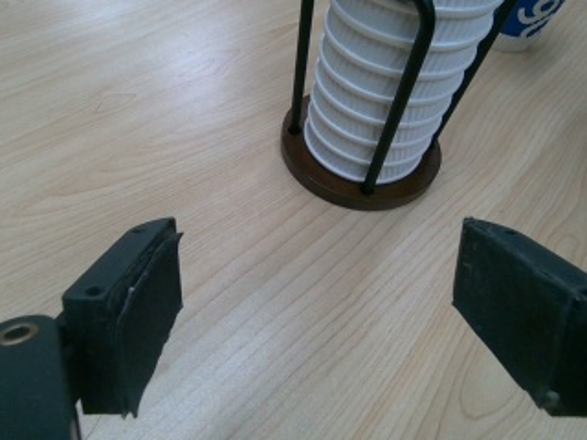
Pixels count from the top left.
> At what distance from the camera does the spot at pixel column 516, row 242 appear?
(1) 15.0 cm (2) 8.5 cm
(2) 8.5 cm
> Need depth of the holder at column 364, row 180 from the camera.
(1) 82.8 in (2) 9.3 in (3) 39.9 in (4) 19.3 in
(2) 9.3 in
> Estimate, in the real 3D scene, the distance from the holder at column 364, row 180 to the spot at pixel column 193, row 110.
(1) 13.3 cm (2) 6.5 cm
(1) 13.3 cm
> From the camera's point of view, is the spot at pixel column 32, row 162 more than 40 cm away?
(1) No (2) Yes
(1) No
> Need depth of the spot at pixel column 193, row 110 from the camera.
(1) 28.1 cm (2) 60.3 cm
(1) 28.1 cm
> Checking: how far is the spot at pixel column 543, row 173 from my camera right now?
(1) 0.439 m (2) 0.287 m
(2) 0.287 m
